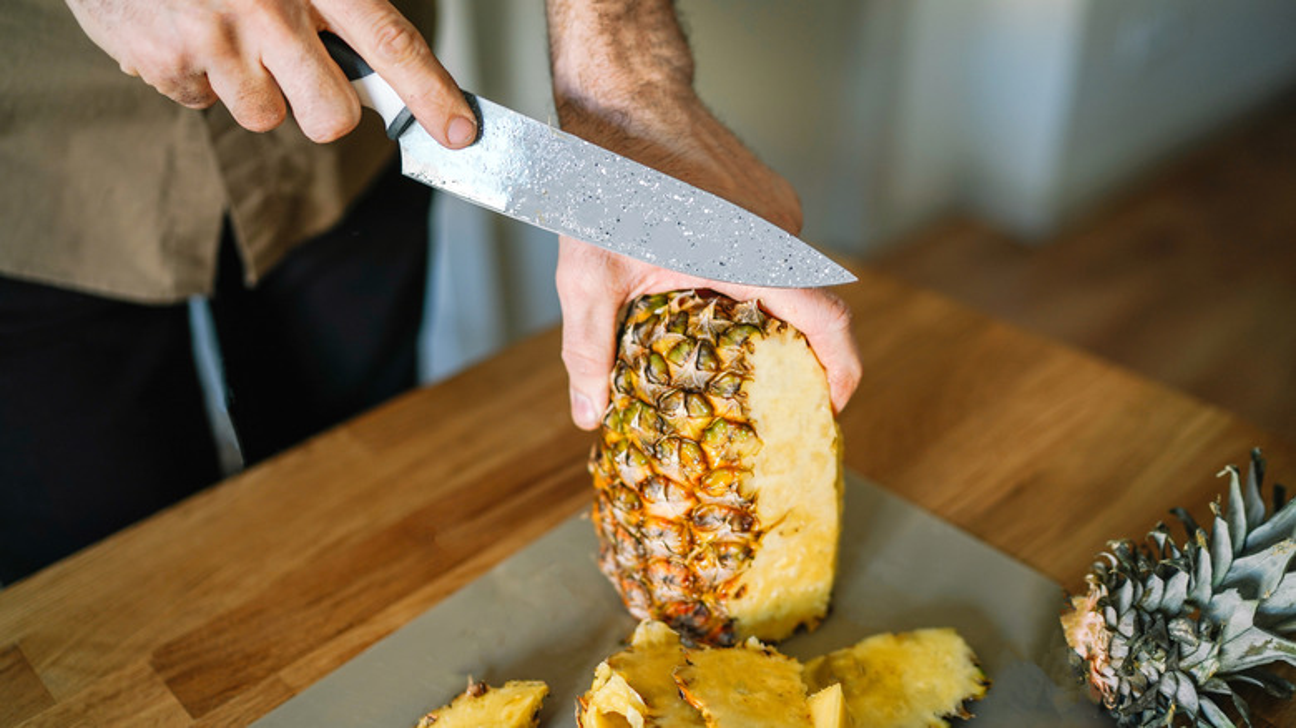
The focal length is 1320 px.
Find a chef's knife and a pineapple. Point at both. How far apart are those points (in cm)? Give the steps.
Chef's knife: pixel (590, 193), depth ~ 56.6 cm
Pineapple: pixel (716, 471), depth ~ 55.2 cm
Gap across the image ~ 12.9 cm
Depth gap = 56.6 - 55.2 = 1.4 cm
Straight-line distance = sqrt(gap across the image**2 + depth gap**2) = sqrt(12.9**2 + 1.4**2) = 13.0 cm
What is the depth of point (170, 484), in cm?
74.8
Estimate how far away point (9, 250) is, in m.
0.676
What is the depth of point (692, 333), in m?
0.555
